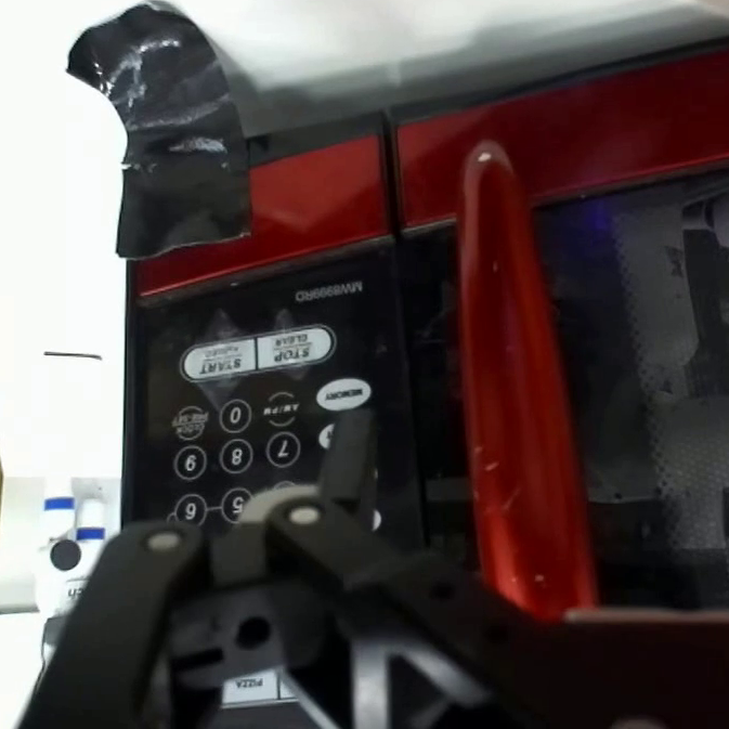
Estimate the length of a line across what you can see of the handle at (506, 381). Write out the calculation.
Real size ≈ 2.7 cm
Edges: (462, 387), (564, 374)
Size in pixels = √((564 - 462)² + (387 - 374)²) = 103 px
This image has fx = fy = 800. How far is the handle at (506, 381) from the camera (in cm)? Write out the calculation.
Distance from the camera = focal length × real size / size in pixels = 800 × 2.7 / 103 = 21.0 cm
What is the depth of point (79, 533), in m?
3.183
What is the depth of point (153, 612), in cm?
9.3
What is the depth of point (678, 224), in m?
0.237
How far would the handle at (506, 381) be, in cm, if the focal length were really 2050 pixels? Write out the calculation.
Distance from the camera = focal length × real size / size in pixels = 2050 × 2.7 / 103 = 53.7 cm
